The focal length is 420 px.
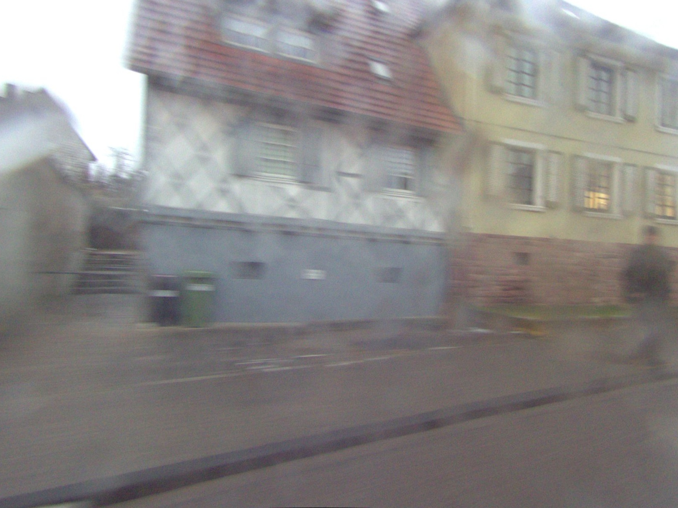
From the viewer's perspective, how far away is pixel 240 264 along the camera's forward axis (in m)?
8.98

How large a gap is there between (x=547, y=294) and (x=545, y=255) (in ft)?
3.52

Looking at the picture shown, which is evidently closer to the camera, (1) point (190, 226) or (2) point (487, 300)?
(1) point (190, 226)

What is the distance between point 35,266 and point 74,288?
279 centimetres

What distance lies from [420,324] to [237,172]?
15.9 ft

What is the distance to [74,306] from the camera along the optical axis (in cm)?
898

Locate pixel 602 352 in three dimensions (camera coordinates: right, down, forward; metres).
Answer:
(4.03, 1.45, 6.52)

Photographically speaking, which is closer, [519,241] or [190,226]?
[190,226]

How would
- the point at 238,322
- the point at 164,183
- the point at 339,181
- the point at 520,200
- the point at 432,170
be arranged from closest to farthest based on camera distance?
1. the point at 164,183
2. the point at 238,322
3. the point at 339,181
4. the point at 432,170
5. the point at 520,200

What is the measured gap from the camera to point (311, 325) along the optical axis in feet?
29.2

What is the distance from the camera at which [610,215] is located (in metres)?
12.8

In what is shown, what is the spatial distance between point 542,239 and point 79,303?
39.3ft

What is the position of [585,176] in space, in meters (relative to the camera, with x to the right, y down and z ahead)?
(7.44, -2.24, 12.91)

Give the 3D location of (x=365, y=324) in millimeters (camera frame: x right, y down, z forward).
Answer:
(587, 1551, 9524)

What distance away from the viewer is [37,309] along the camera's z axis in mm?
8723

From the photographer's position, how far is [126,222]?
20084 millimetres

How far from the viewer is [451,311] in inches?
412

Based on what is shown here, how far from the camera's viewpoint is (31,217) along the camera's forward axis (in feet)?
27.4

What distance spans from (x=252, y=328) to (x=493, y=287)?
6.54 metres

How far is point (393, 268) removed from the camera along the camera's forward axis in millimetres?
10308

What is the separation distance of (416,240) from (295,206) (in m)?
3.26

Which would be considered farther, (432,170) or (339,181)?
(432,170)

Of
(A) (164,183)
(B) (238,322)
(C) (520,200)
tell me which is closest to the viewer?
(A) (164,183)
